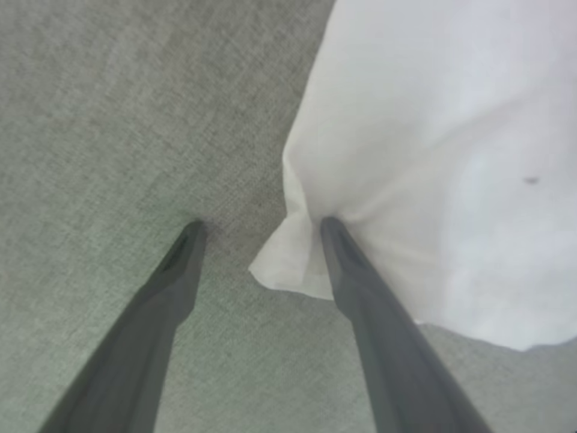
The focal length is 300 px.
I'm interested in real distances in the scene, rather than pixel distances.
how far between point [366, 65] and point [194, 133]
1.9 inches
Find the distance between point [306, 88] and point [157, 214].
It comes to 2.3 inches.
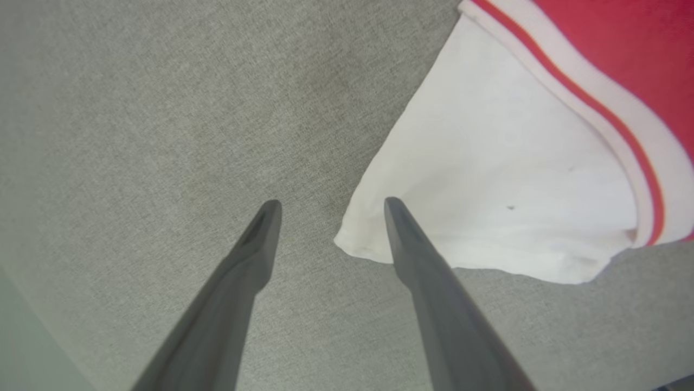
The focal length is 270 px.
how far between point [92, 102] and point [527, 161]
10.0 inches
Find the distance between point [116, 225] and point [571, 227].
It comes to 10.8 inches.
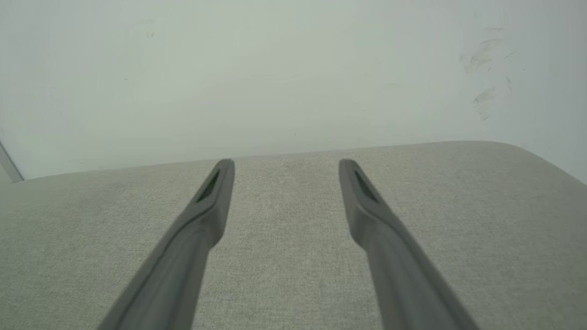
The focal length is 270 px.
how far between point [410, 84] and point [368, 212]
24.0 inches
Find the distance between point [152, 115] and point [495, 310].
It comes to 29.9 inches.
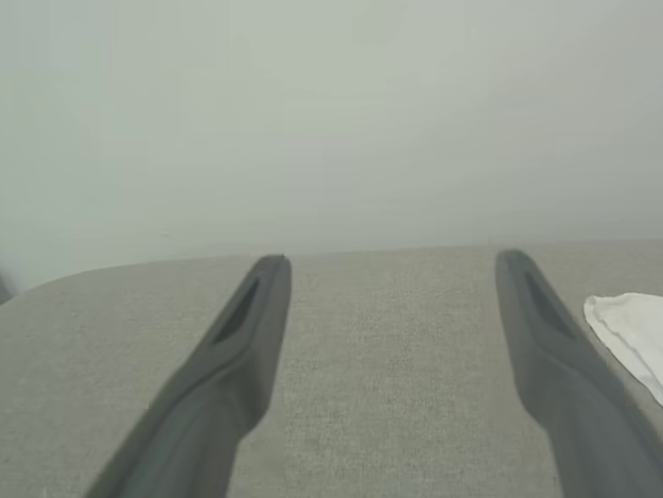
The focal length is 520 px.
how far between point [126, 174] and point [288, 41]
11.1 inches
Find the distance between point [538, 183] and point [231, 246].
It comes to 16.4 inches.
